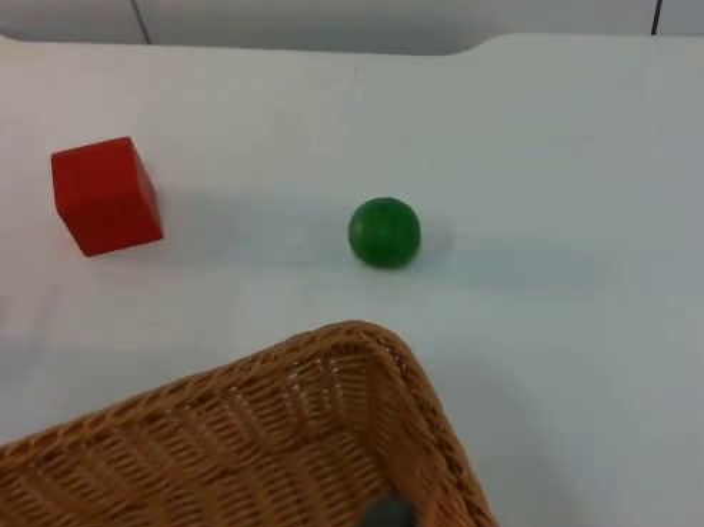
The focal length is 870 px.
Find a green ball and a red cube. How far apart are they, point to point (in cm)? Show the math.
Green ball: at (386, 232), depth ≈ 52.4 cm
Red cube: at (106, 194), depth ≈ 52.4 cm
Offset across the image ≈ 16.8 cm
Depth offset = 52.4 − 52.4 = 0.0 cm
Straight-line distance = √(offset across the image² + depth offset²) = √(16.8² + 0.0²) = 16.8 cm
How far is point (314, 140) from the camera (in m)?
0.617
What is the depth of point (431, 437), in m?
0.407
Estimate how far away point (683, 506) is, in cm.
45.5
